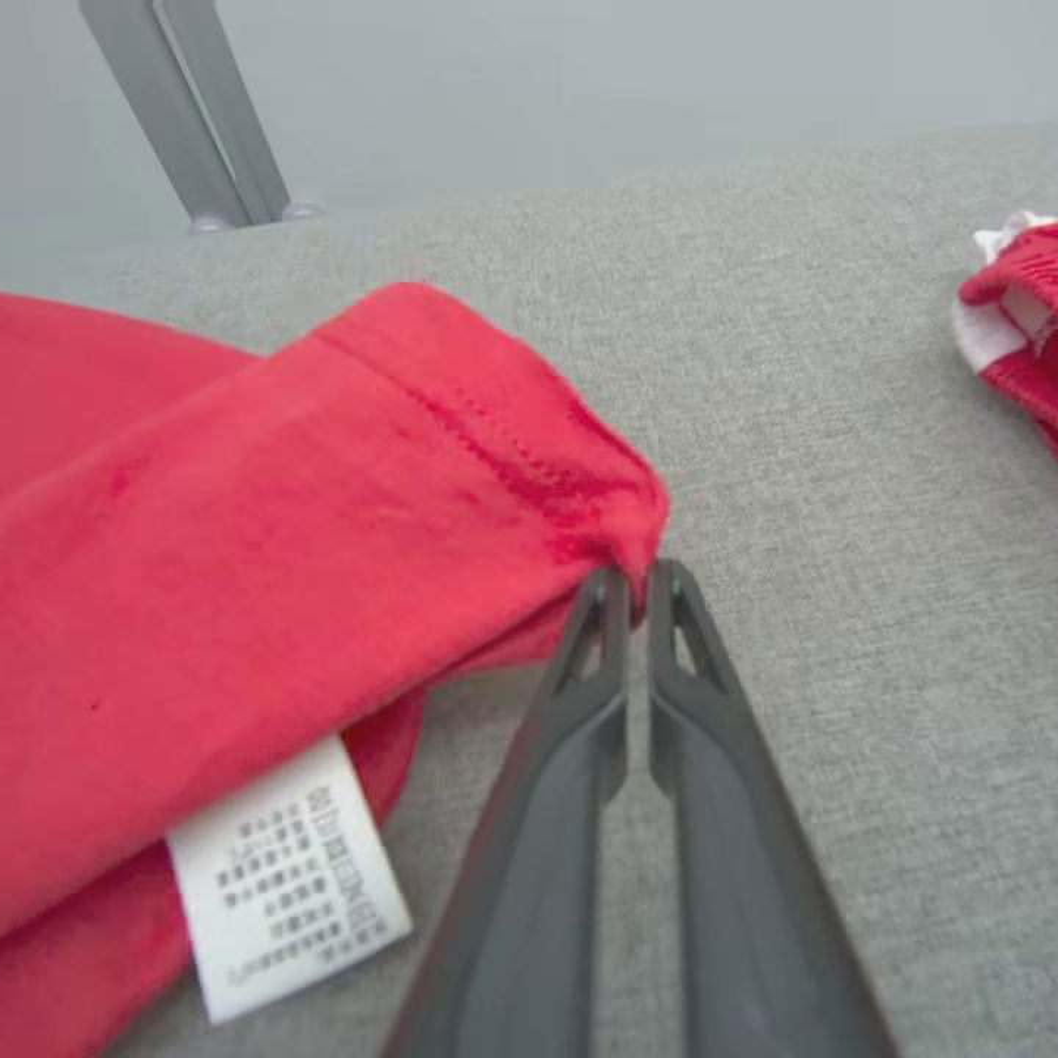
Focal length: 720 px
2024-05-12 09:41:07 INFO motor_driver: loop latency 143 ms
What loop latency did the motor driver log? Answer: 143 ms
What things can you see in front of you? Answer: I can see a red garment with a white printed tag, part of another red and white fabric item, a grey fabric-like surface, grey metal-looking bars and my dark gripper fingers.
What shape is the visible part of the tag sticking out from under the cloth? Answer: Roughly rectangular
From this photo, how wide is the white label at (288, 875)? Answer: Around 2.6 cm across.
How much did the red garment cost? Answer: I can't tell its price from the photo.
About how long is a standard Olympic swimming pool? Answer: A standard Olympic swimming pool is 50 metres long.
